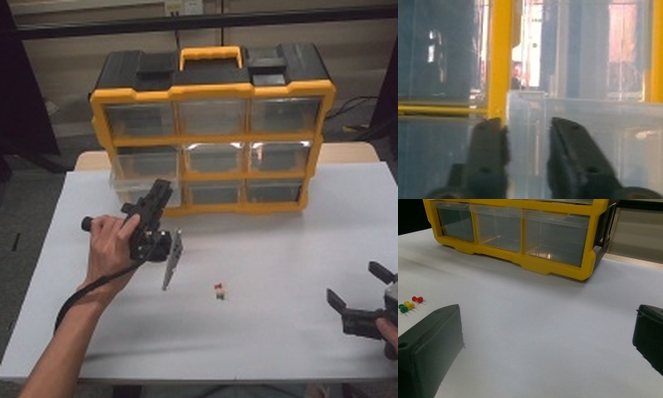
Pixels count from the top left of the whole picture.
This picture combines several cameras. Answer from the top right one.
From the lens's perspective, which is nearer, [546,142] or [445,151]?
[546,142]

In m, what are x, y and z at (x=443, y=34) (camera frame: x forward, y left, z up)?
(0.213, 0.056, 0.041)

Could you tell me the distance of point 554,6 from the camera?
8.10 inches

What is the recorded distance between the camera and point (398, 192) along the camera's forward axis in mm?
199

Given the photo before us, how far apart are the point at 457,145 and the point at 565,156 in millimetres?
127

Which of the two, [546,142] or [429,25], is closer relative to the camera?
[546,142]

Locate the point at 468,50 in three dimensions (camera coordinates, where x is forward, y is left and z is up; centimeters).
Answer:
(21.1, 4.0, 3.1)

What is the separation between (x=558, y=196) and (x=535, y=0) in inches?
5.62

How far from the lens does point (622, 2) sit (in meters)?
0.210

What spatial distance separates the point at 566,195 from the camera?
0.084 meters

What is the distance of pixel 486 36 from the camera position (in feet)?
0.691

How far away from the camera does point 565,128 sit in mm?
100

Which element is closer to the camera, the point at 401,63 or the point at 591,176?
the point at 591,176

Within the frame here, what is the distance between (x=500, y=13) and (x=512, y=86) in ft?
0.147

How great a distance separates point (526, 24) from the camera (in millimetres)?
203

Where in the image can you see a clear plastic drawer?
(628, 173)

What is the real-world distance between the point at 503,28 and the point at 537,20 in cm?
2.1

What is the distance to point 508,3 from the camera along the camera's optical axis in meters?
0.203
